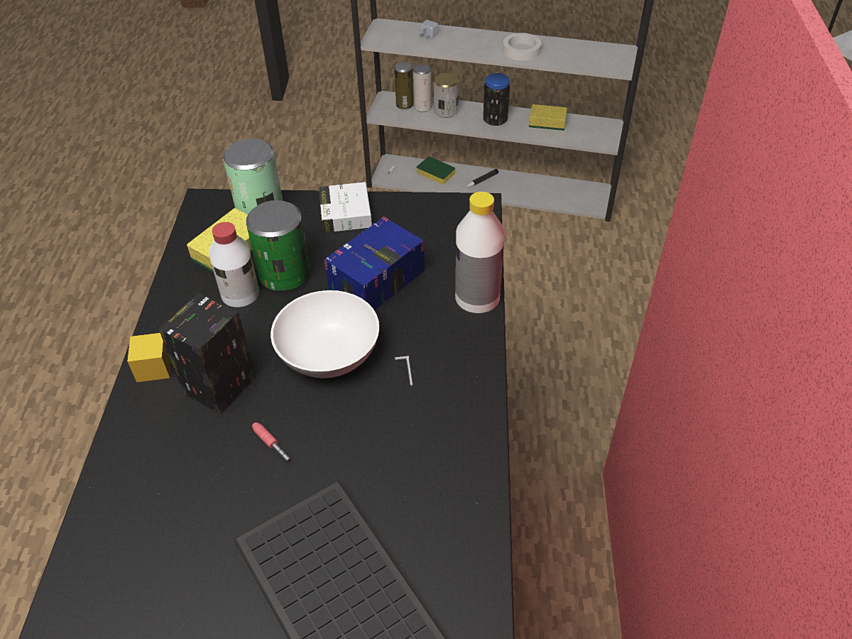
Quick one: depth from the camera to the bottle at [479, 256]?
104.7cm
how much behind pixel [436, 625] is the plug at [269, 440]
15.3cm
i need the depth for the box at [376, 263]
110.8cm
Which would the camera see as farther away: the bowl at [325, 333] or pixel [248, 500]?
the bowl at [325, 333]
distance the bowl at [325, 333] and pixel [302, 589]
36.3cm
